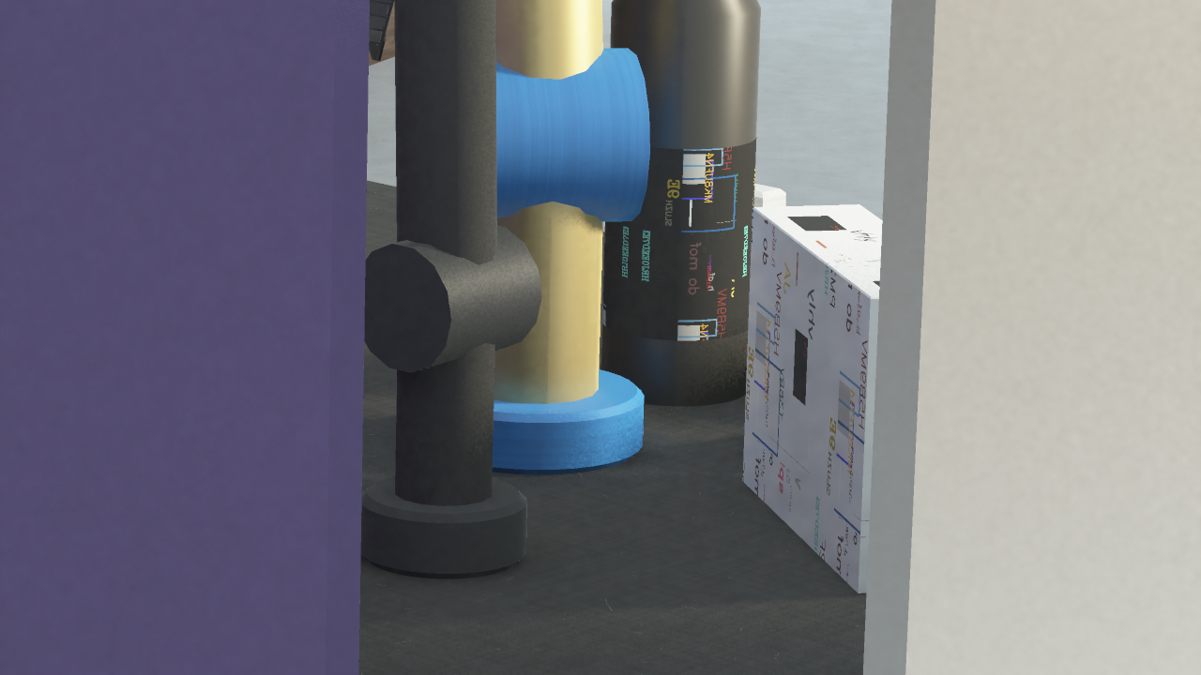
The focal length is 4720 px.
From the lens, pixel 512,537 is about 8.0 ft away.
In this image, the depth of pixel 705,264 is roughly 9.1 ft.
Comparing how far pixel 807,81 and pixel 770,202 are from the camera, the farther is pixel 807,81.
